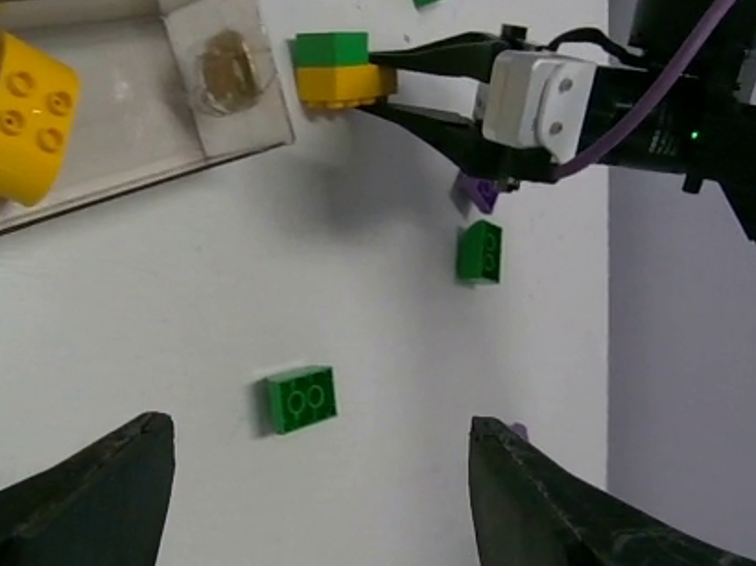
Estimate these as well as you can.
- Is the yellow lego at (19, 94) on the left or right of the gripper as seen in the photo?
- Left.
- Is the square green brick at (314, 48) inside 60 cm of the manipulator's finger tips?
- Yes.
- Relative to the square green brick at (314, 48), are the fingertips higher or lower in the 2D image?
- Lower.
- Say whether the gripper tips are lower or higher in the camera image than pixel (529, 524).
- Higher.
